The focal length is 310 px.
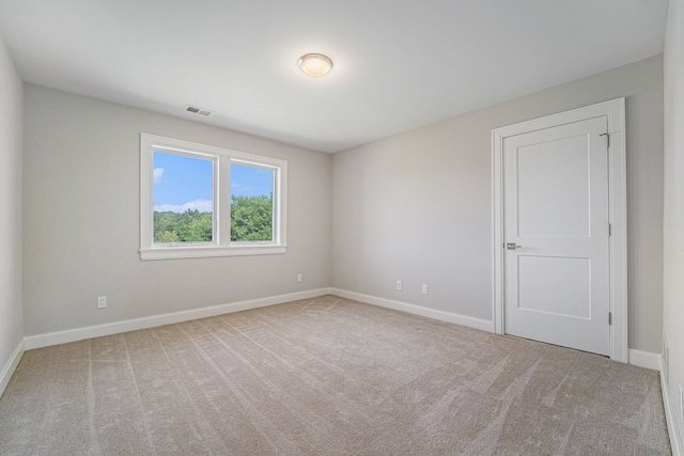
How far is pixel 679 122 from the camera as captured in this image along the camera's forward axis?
5.24ft

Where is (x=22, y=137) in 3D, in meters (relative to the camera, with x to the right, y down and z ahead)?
(-2.93, -0.84, 2.82)

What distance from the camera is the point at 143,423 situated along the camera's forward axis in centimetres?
175

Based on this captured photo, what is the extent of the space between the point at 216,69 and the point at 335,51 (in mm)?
1070

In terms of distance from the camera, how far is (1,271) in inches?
85.4

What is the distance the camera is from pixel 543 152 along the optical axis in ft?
9.99

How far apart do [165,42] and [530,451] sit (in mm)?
3443

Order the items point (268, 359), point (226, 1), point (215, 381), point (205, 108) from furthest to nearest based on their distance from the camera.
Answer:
1. point (205, 108)
2. point (268, 359)
3. point (215, 381)
4. point (226, 1)

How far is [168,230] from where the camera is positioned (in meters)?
3.77

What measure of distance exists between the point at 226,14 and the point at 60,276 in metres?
2.91

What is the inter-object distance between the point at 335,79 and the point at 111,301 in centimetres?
325

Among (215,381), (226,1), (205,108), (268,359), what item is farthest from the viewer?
(205,108)

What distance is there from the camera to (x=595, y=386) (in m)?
2.17

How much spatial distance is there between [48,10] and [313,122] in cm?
247

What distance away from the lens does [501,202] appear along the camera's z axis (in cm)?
333

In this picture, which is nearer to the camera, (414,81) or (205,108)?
(414,81)

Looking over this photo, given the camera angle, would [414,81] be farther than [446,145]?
No

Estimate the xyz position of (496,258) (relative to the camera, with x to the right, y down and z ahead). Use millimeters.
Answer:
(1688, 339, 3357)

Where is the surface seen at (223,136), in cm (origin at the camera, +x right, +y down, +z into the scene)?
(-160, -124, 416)

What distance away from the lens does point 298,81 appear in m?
2.87

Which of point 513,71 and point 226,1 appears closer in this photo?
point 226,1

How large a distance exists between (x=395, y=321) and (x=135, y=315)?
2982 millimetres

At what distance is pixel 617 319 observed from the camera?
2.58 meters
